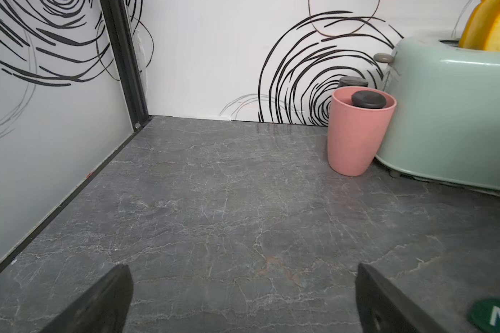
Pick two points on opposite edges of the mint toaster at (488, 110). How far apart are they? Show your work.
Actual span: about 15.2 cm
Endpoints: (479, 187), (496, 52)
Apparent span = sqrt((496 - 479)^2 + (187 - 52)^2) = 136 px
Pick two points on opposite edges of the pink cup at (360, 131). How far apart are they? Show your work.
Actual span: about 7.0 cm
Endpoints: (329, 119), (381, 140)
Apparent span = sqrt((381 - 329)^2 + (140 - 119)^2) = 56 px
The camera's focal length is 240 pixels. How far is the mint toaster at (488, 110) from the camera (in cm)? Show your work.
Distance = focal length * actual span / apparent span = 240 * 15.2 / 136 = 26.8 cm
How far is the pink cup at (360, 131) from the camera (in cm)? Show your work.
Distance = focal length * actual span / apparent span = 240 * 7.0 / 56 = 30.0 cm
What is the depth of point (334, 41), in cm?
46.1
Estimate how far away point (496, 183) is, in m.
0.29
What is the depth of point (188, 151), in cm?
40.6
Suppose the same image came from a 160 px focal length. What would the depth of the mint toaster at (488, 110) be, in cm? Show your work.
Distance = focal length * actual span / apparent span = 160 * 15.2 / 136 = 17.9 cm
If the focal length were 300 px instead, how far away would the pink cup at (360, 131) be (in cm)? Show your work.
Distance = focal length * actual span / apparent span = 300 * 7.0 / 56 = 37.5 cm
